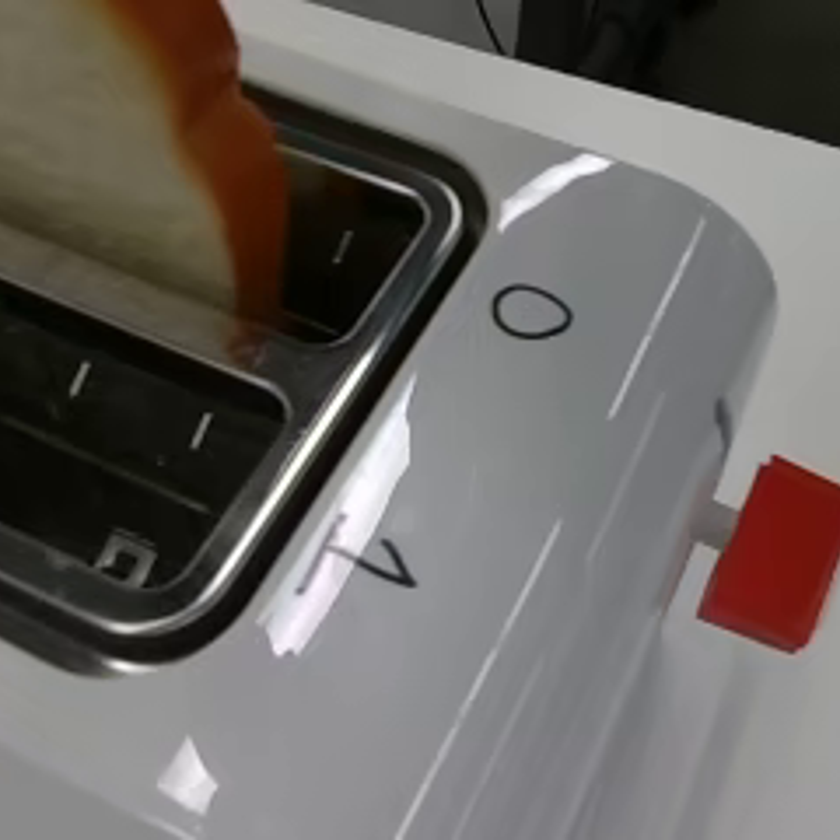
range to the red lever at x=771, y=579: 19.3 cm
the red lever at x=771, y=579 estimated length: 3.3 cm
